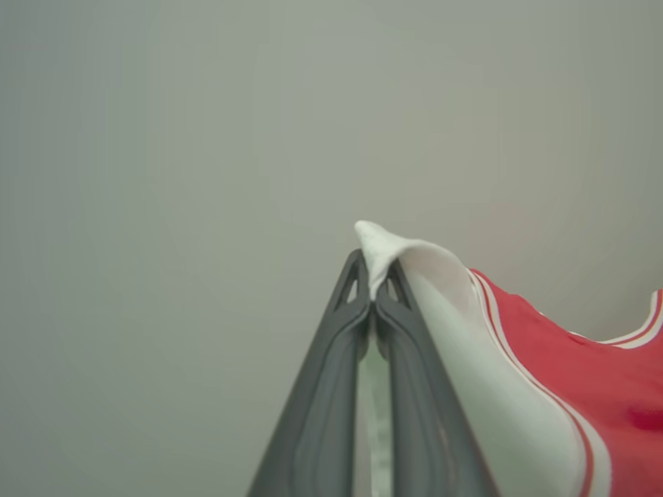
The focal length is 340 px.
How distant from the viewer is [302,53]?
0.348m

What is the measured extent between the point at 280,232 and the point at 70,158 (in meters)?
0.217

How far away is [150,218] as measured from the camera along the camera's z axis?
0.360 metres

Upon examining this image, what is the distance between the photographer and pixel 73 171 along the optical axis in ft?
1.128

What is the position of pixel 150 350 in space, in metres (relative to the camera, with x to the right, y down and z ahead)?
(-0.200, 0.112, 0.386)

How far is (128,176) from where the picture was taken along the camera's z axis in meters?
0.351

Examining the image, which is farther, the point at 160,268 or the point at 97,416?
the point at 97,416

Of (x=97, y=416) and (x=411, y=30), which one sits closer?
(x=411, y=30)

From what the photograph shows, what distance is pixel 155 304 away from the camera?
37.8cm

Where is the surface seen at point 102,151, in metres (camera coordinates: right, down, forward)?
(-0.228, -0.097, 0.343)

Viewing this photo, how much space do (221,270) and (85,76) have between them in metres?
0.231

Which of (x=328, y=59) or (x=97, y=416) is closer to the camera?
(x=328, y=59)

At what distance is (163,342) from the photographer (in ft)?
1.263

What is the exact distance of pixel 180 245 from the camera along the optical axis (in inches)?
14.46

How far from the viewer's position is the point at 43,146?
0.338 meters

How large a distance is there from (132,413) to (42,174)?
277 mm

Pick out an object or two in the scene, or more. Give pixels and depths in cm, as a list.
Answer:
- plain pale wall [122,173]: 34.9 cm

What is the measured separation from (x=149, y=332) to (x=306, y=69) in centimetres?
33.2
